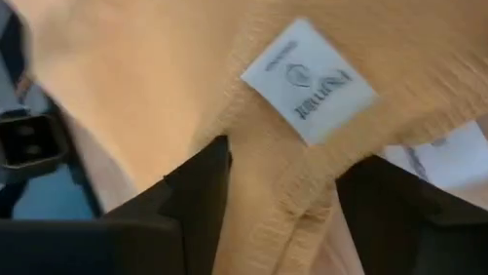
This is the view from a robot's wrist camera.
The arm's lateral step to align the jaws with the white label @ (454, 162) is 61 millimeters right.
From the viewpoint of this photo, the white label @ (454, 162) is 116 millimeters away.
